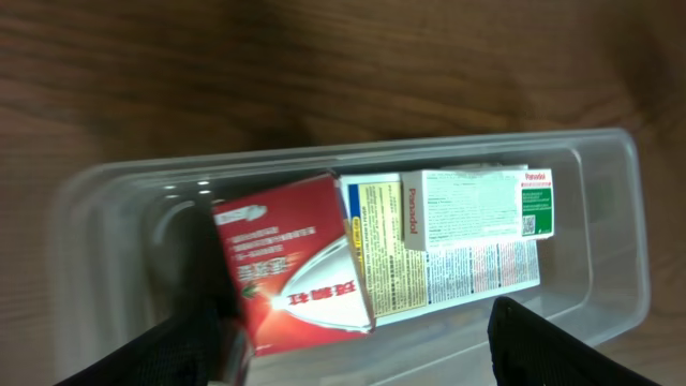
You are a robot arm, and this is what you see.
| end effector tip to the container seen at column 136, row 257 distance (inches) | 6 |
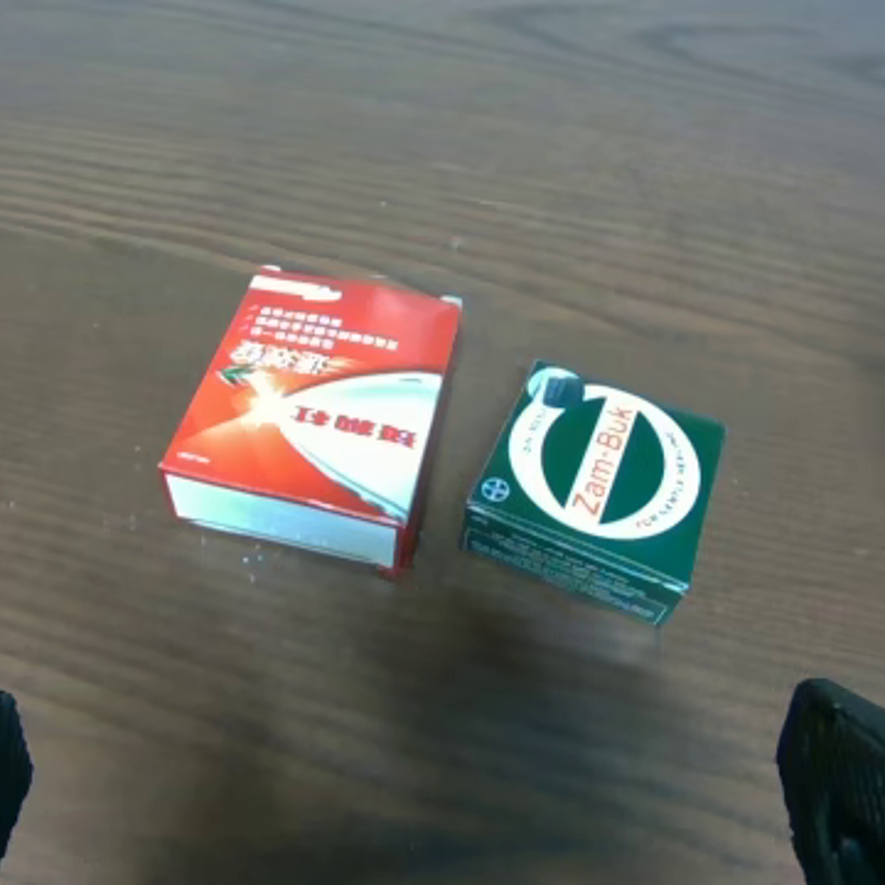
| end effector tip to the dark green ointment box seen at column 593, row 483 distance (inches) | 6 |
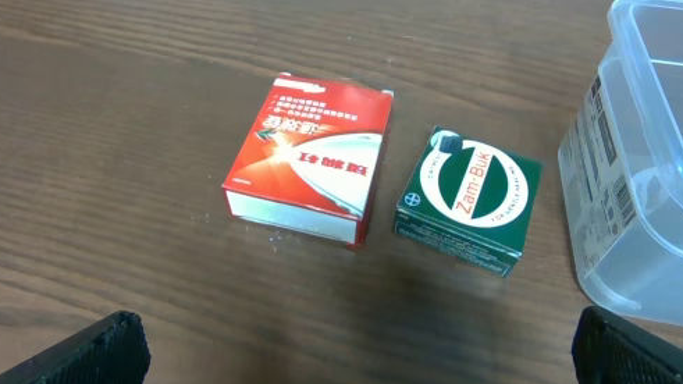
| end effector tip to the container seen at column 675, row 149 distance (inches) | 5 |
